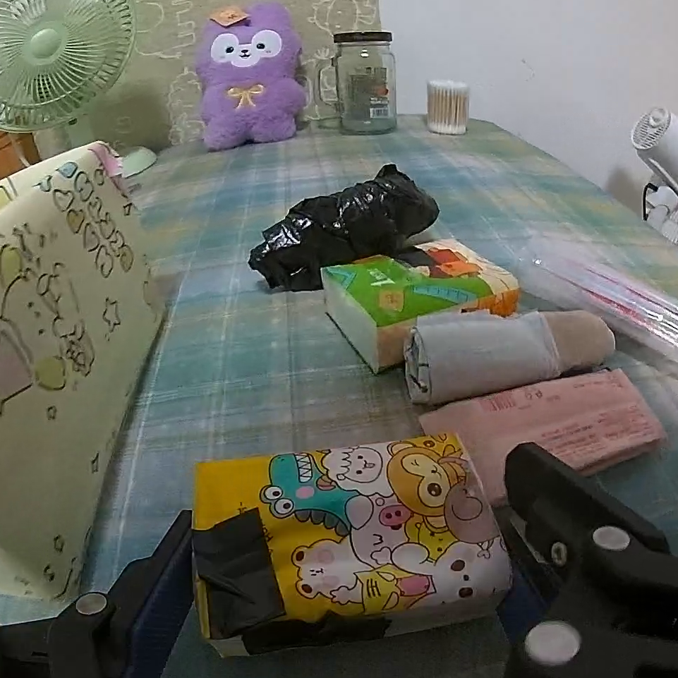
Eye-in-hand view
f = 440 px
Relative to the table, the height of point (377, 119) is 0.8 in.
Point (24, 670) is 1.8 in above the table.
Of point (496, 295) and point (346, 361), point (496, 295) is higher.
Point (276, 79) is 3.3 in above the table.
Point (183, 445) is 0.0 in above the table.
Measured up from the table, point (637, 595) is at 2.2 in.
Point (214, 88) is 3.3 in above the table.
